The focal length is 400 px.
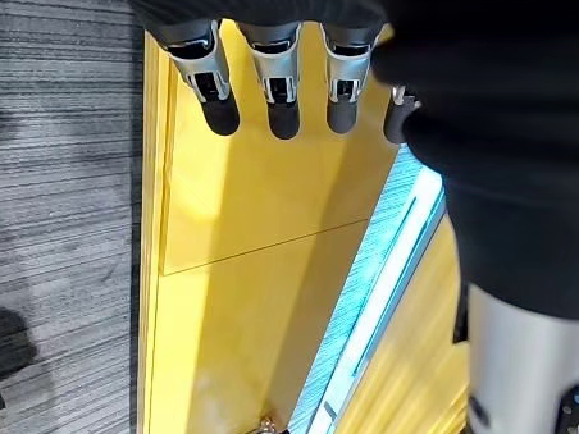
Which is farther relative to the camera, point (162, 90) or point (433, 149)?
point (162, 90)

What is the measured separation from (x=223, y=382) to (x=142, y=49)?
0.59 m

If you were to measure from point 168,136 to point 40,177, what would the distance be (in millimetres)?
271

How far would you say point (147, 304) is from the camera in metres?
0.55

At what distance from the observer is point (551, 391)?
67 millimetres

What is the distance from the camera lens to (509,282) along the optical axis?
0.201 feet

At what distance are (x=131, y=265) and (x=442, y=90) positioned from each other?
764 millimetres

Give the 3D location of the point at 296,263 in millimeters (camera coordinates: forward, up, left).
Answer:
(682, -79, -12)

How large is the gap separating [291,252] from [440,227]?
1.649 feet

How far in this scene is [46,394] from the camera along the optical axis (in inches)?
31.69

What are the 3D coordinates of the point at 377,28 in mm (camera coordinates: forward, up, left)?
(121, 57, -27)

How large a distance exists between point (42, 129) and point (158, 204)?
220 mm

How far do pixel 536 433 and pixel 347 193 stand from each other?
1.929 ft

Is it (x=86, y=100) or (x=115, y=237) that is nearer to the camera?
(x=86, y=100)

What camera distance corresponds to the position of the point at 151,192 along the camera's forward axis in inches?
18.16

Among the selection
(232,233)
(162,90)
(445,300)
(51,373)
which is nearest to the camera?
(445,300)

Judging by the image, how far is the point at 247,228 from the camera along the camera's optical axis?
1.840 feet

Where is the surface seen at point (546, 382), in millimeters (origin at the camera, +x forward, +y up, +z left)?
(66, -28, -43)

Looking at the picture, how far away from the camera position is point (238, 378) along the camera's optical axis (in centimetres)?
80.1

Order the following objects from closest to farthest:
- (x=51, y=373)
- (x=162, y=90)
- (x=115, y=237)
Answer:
1. (x=162, y=90)
2. (x=115, y=237)
3. (x=51, y=373)

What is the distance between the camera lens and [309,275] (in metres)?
0.73

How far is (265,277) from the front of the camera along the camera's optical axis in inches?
25.74

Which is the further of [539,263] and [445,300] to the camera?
[445,300]
